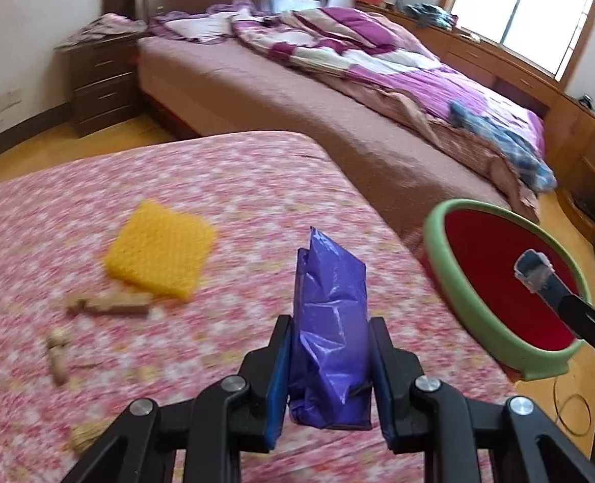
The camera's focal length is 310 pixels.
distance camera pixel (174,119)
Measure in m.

1.344 meters

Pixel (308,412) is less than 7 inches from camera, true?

Yes

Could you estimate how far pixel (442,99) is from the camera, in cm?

100.9 centimeters

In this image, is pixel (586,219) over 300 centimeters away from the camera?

No

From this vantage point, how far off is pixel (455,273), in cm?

25.1 centimeters

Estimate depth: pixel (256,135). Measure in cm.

42.1 centimeters

